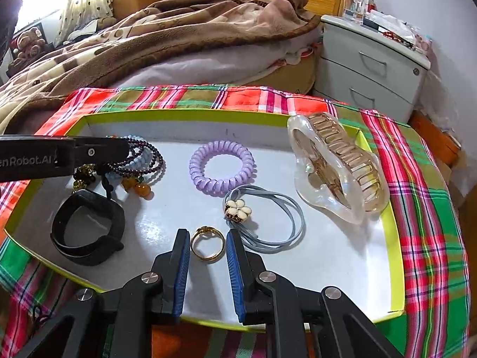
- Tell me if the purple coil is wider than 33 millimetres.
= Yep.
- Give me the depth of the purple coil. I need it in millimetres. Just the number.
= 157
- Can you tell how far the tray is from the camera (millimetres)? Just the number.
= 113
